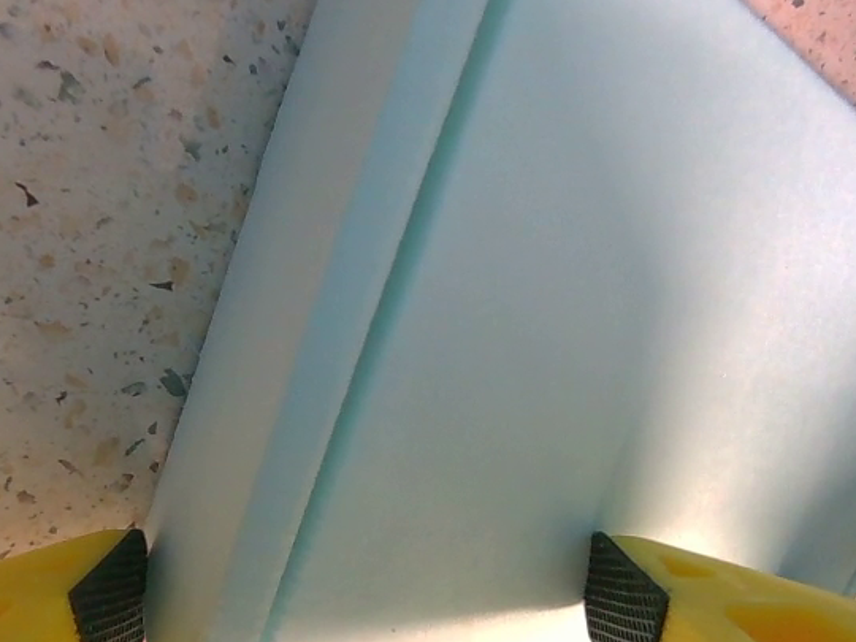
What vertical jog, in the gripper frame, puts the fingertips in line with the long folded strip at 267,389 (cm)? Answer in JSON. Positive means up.
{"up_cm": 3.6}

I'm aiming for the long folded strip at 267,389: left or right from here? Answer in JSON.
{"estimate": "left"}

